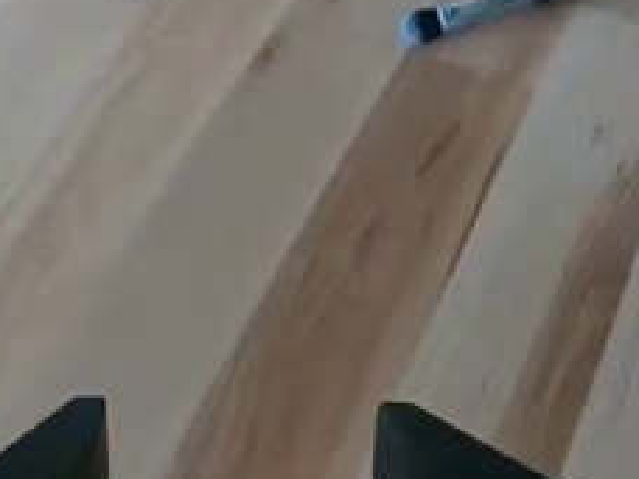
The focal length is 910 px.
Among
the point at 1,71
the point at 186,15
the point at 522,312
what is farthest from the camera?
the point at 186,15

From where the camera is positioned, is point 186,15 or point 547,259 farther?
point 186,15

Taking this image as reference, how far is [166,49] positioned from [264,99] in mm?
40

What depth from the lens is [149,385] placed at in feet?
0.77

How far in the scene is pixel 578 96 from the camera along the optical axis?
313 mm

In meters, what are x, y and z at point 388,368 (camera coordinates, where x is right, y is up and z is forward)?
(0.017, -0.034, 0.246)

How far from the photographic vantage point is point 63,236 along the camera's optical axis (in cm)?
25.8

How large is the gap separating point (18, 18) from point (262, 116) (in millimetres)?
96

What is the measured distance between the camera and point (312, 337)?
0.817ft

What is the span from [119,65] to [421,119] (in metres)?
0.10

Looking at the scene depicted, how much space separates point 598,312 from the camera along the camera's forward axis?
0.26 meters

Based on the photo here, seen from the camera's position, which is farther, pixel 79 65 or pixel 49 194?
pixel 79 65

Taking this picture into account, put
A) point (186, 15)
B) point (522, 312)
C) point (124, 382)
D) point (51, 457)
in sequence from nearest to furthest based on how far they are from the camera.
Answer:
point (51, 457) < point (124, 382) < point (522, 312) < point (186, 15)

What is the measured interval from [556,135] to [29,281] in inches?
6.67

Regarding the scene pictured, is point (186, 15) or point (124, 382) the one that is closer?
point (124, 382)

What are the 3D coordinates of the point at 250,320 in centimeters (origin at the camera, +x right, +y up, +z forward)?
(-1.9, -2.2, 25.0)

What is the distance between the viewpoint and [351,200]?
278 mm

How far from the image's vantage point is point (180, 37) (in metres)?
0.31

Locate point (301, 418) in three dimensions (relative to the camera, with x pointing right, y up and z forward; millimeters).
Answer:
(-5, -46, 234)

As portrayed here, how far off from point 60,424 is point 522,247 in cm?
20.1

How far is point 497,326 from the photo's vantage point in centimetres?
25.8

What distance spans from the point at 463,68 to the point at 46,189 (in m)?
0.14

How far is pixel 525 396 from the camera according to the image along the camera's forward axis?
9.68 inches
